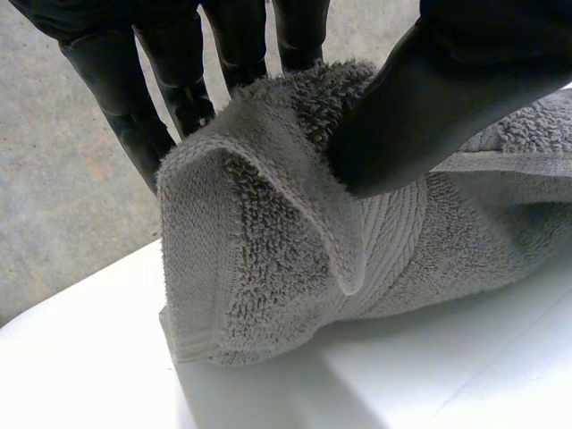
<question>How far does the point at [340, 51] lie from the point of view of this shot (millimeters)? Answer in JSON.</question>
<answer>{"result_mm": 709}</answer>
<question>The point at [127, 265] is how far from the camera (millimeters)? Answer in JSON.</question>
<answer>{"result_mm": 565}</answer>
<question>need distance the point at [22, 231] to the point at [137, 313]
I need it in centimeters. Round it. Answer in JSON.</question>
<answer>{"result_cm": 29}</answer>
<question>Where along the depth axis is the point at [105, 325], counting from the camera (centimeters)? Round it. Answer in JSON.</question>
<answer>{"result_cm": 40}</answer>
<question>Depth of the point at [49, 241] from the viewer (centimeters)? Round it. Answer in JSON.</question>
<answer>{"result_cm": 56}</answer>
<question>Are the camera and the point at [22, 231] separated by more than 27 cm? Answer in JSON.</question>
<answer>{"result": true}</answer>
